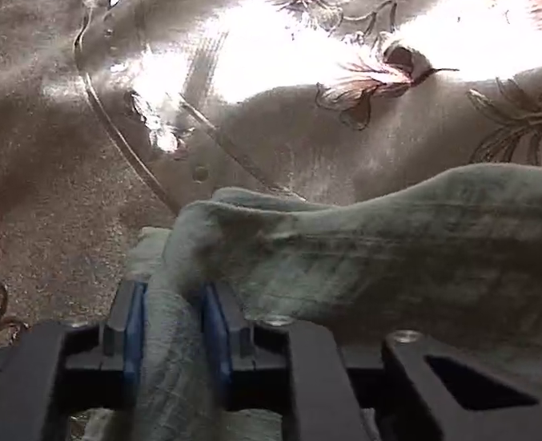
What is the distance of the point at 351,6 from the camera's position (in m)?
0.247

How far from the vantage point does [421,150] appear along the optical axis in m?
0.208

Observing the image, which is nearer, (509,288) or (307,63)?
(509,288)

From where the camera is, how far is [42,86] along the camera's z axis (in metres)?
0.253

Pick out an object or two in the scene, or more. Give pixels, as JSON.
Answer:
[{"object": "pants", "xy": [494, 256]}]

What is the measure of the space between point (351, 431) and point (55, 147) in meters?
0.206

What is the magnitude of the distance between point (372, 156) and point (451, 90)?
0.132 feet

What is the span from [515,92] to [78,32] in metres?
0.202

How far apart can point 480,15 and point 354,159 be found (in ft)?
0.271

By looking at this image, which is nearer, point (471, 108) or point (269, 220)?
point (269, 220)

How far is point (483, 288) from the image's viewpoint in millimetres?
146

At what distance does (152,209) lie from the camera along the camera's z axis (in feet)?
0.711

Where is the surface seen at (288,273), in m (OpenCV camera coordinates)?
(0.004, 0.013, 0.143)

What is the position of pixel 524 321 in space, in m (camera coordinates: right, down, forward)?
(0.068, 0.028, 0.148)

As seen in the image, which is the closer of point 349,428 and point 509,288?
point 349,428

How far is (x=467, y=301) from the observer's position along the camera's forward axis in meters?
0.146

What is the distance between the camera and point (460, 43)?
0.725 ft

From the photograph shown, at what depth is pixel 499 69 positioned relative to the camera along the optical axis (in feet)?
0.686
